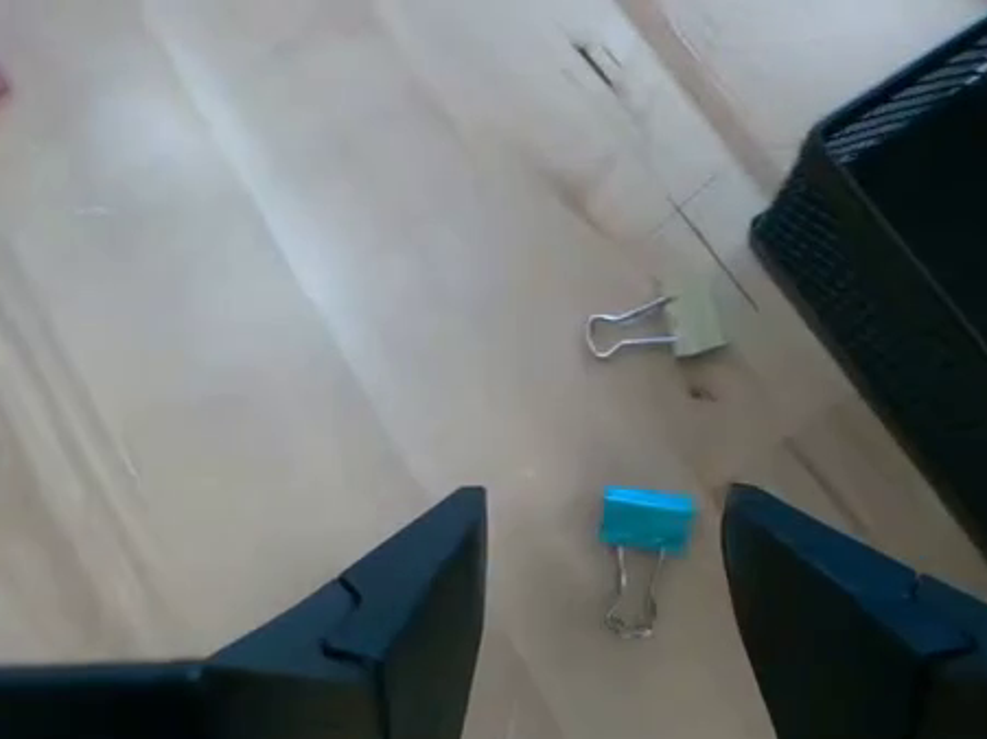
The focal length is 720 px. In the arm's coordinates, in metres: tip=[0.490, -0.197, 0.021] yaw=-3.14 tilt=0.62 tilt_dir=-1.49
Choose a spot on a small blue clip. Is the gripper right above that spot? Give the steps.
Small blue clip: at (648, 517)
Spot straight below the gripper: (614, 525)
Error right in the picture ≈ 0.006 m
Error up in the picture ≈ 0.002 m
Picture right, in the arm's axes = (cos(yaw), sin(yaw)) = (cos(-3.14), sin(-3.14)) = (-1.000, -0.002)
Picture up, in the arm's axes = (-sin(yaw), cos(yaw)) = (0.002, -1.000)
Move = error right × picture right + error up × picture up = 0.006 × (-1.000, -0.002) + 0.002 × (0.002, -1.000) = (-0.006, -0.002) m
Target = tip + move = (0.490, -0.197) + (-0.006, -0.002) = (0.484, -0.199) m
Length of the move = √((-0.006)² + (-0.002)²) = 0.006 m
Lined up (within 0.02 m)? 0.006 < 0.02, so yes
